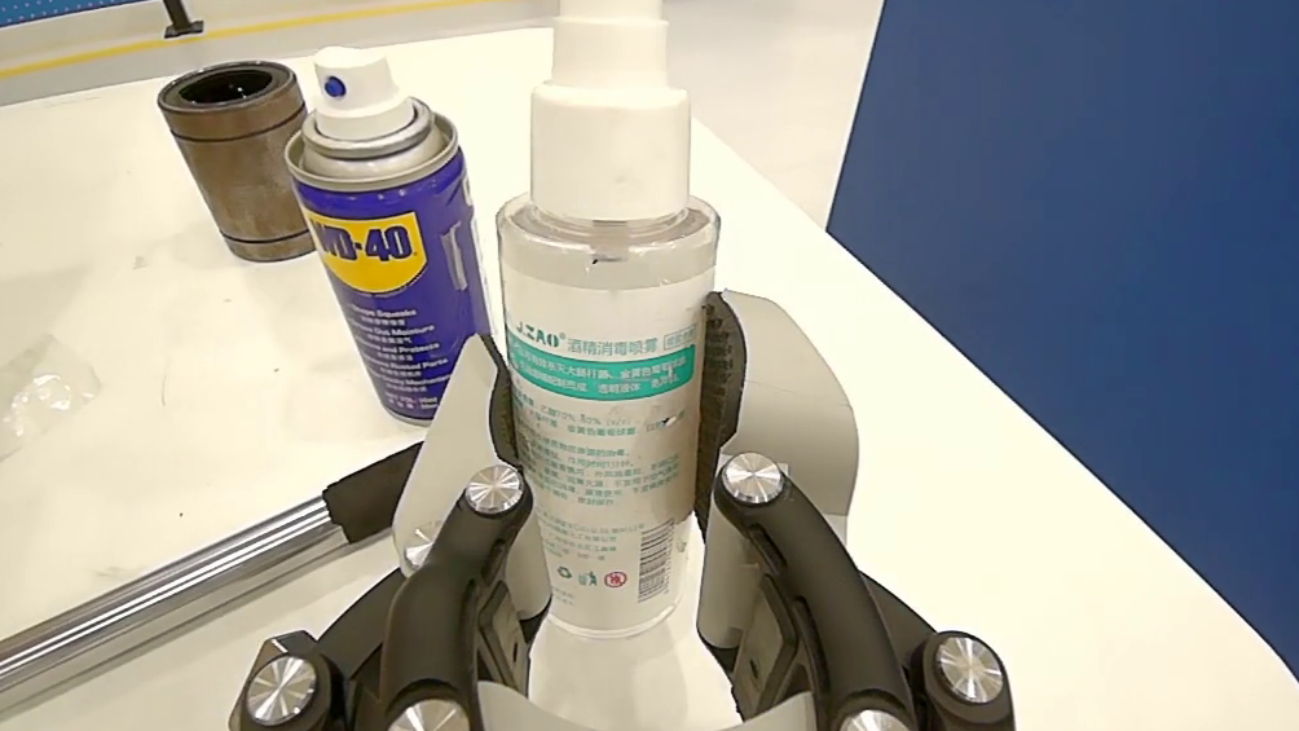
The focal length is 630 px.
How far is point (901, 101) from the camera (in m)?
0.61
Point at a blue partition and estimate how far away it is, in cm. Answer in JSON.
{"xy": [1178, 243], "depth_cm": 42.9}
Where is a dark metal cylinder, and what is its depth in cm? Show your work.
Location: (234, 159)
Edges: (220, 65), (274, 261)
Size in the image = sqrt((274 - 220)^2 + (261 - 65)^2) = 203 px
Physical size: about 8.4 cm
Distance = focal length * physical size / size in the image = 630 * 8.4 / 203 = 26.1 cm
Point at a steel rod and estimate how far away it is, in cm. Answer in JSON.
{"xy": [141, 607], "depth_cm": 15.6}
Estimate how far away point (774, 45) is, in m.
2.23
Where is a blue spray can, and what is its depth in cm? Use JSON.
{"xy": [382, 243], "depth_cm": 16.3}
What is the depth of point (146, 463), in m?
0.20
